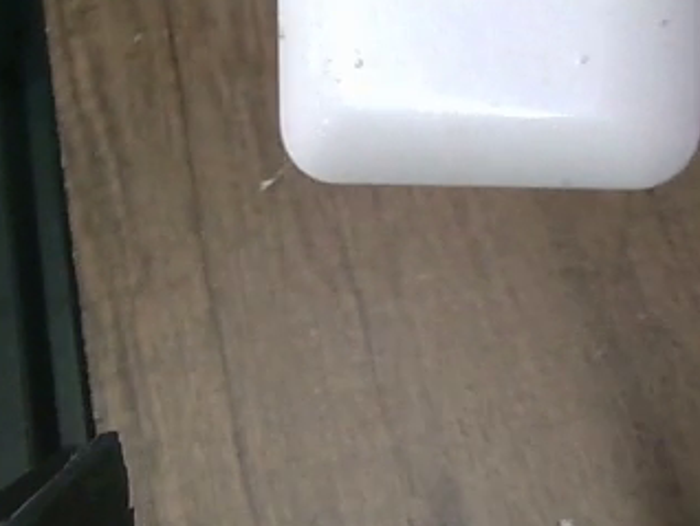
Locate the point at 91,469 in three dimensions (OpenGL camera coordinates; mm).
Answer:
(-26, -21, -93)

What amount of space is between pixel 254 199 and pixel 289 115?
133 mm

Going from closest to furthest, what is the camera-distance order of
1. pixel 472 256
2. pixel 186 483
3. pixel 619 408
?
pixel 619 408, pixel 472 256, pixel 186 483

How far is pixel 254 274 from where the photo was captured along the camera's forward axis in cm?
23.6

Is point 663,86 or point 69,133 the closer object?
point 663,86

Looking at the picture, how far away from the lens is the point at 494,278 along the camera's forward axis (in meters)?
0.205

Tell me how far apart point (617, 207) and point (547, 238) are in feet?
0.060

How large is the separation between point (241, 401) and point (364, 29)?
14.3cm

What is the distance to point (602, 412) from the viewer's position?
18.6 cm

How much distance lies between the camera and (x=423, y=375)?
0.207 m

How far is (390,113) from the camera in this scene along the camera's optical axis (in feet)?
0.337

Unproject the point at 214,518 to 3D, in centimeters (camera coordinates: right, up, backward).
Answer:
(-3.2, -6.2, -22.3)

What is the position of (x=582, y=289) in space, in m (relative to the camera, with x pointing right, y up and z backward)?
(0.054, -0.006, -0.195)

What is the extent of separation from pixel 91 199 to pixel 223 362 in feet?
0.237

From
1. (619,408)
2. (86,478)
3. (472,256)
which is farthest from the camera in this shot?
(472,256)

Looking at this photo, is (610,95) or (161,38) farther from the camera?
(161,38)

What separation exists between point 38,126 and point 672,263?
0.202 meters

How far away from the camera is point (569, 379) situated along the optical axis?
19.1 cm

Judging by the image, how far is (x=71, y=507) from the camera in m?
0.089

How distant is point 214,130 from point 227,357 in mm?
67

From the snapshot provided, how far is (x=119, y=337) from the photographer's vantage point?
250mm

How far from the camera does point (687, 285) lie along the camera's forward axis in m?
0.184

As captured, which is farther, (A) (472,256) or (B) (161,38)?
(B) (161,38)
